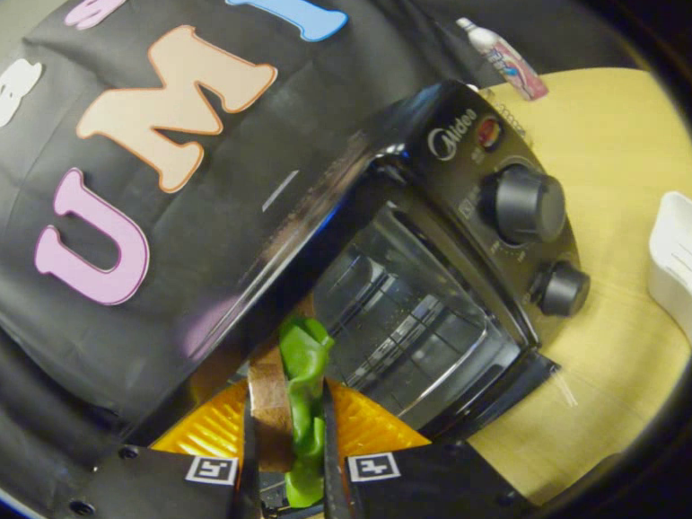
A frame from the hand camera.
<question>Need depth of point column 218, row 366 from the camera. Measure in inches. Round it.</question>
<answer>4 inches</answer>
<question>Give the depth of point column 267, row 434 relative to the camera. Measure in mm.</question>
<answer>90 millimeters</answer>
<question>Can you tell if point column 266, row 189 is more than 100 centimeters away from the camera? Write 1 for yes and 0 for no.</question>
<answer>0</answer>
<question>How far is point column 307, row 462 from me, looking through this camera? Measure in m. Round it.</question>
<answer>0.09 meters</answer>
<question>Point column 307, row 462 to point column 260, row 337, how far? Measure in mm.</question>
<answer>65 millimeters</answer>
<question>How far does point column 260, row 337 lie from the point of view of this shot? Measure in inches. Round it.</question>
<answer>5 inches</answer>
